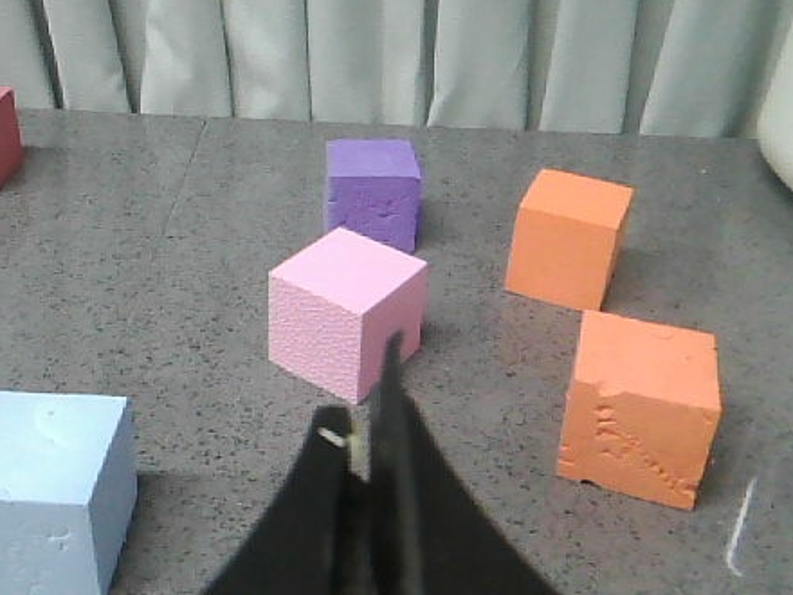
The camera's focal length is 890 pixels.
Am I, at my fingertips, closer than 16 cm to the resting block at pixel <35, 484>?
no
